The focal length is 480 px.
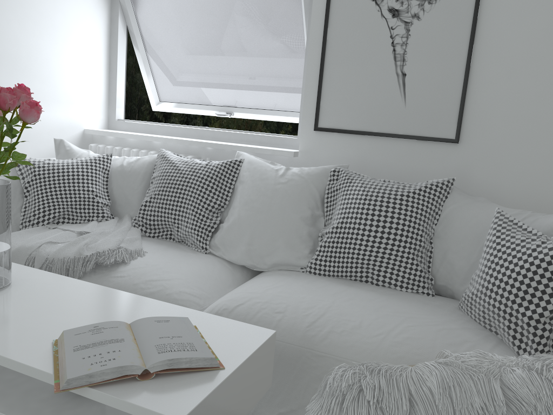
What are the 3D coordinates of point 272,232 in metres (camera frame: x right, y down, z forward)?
(-0.01, 0.11, 2.05)

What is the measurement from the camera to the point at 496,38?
215 centimetres

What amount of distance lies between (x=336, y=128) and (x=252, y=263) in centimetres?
87

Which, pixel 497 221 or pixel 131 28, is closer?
pixel 497 221

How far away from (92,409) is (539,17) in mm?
2252

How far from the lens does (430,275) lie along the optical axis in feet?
6.08

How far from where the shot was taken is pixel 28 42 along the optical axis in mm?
2585

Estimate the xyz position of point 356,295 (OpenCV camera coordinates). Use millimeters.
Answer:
(291, 320, 1736)

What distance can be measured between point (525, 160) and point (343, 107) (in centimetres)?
88

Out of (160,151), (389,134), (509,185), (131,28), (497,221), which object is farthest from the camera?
(131,28)

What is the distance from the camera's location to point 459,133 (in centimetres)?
225

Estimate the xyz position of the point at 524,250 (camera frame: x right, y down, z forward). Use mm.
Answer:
(762, 134, 1473)

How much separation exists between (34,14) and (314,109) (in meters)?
1.60

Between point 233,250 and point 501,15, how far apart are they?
1.58 metres

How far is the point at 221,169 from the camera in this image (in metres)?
2.32

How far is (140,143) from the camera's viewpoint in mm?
2972

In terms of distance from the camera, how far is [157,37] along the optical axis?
125 inches

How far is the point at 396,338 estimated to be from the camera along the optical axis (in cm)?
149

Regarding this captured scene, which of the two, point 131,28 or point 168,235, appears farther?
point 131,28

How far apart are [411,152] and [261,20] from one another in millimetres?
1211

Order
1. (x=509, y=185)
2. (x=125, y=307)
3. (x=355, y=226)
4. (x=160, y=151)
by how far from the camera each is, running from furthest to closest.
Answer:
(x=160, y=151) → (x=509, y=185) → (x=355, y=226) → (x=125, y=307)

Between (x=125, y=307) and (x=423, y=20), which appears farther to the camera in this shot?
(x=423, y=20)

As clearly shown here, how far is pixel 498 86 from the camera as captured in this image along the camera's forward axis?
2.18 metres
